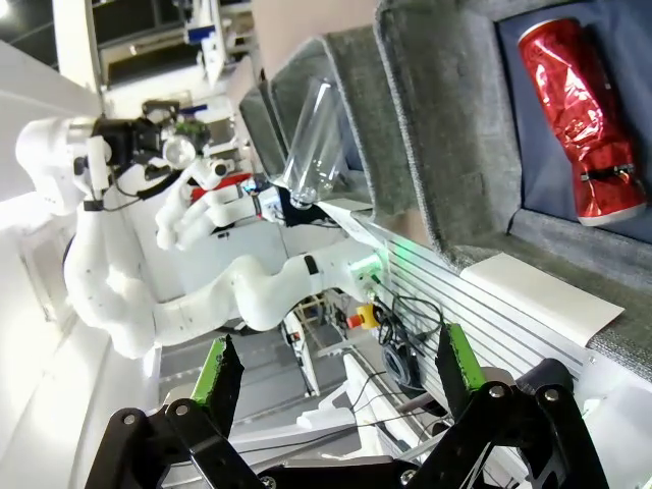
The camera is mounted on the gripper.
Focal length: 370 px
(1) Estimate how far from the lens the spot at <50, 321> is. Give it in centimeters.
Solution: 221.8 centimeters.
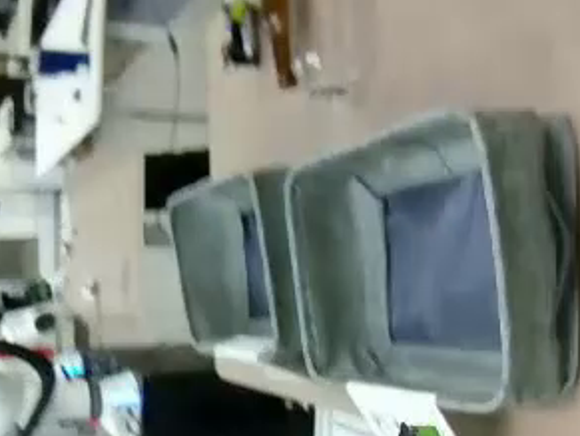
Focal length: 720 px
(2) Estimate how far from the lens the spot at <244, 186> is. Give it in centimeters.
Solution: 91.1 centimeters.
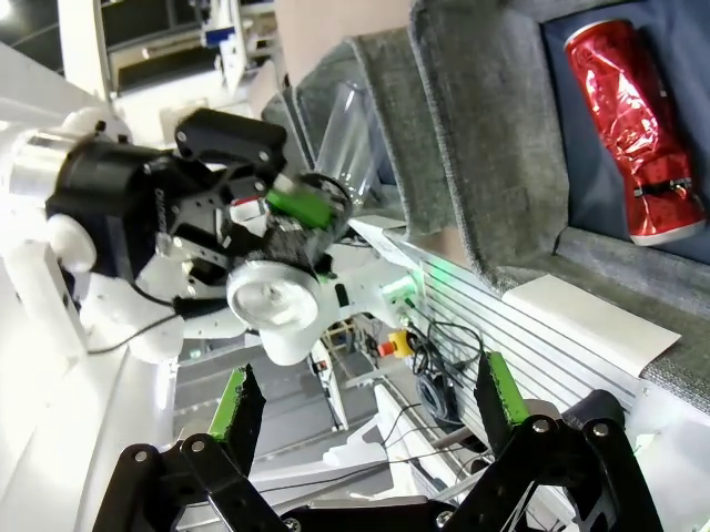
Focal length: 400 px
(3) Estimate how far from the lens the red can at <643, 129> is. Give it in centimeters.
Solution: 16.5 centimeters.
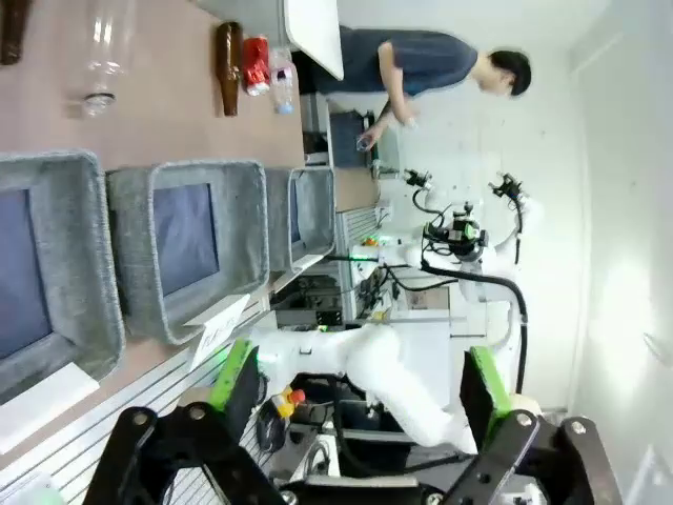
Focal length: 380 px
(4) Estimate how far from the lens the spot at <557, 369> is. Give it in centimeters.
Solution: 340.2 centimeters.
